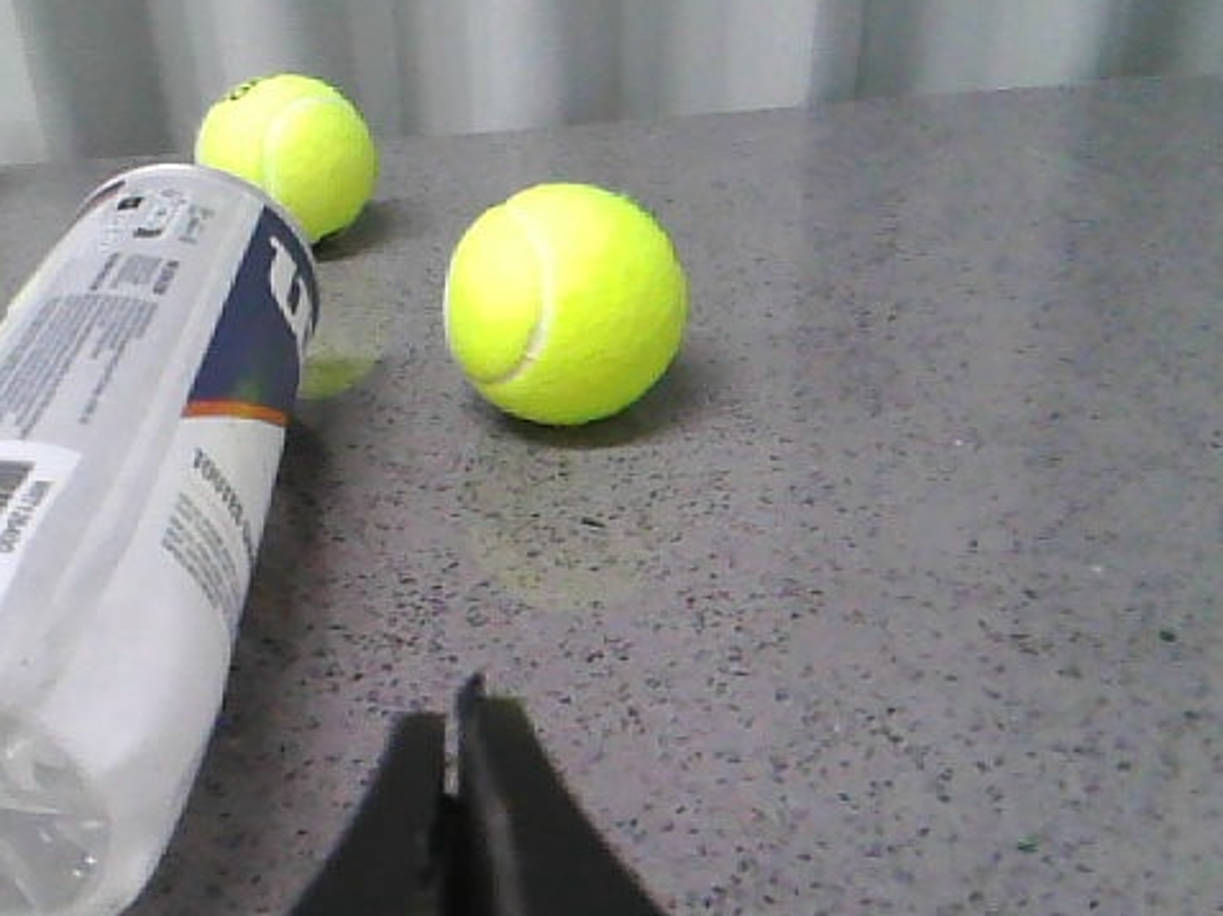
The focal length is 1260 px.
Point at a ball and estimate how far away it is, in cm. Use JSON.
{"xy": [564, 303], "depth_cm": 32.3}
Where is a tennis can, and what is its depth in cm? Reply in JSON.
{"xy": [78, 541], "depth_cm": 20.5}
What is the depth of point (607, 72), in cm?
64.5
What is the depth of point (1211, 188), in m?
0.498
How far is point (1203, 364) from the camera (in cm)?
37.0
